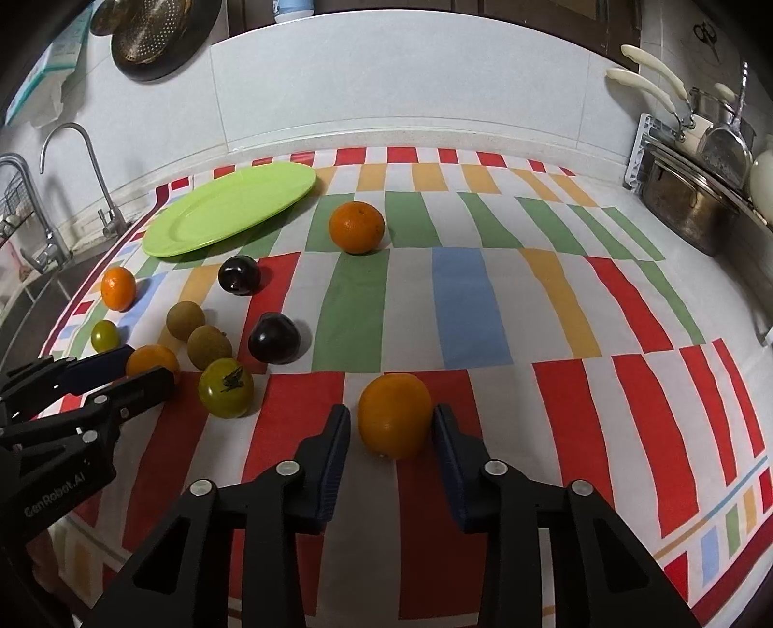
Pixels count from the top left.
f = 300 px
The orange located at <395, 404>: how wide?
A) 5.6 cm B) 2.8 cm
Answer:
B) 2.8 cm
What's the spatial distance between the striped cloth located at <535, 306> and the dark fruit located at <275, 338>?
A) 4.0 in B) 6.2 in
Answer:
B) 6.2 in
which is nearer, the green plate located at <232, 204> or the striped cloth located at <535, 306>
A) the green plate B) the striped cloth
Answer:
B) the striped cloth
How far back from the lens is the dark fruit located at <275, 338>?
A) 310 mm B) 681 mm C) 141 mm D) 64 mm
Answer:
C) 141 mm
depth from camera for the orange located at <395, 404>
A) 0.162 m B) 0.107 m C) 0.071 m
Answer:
B) 0.107 m
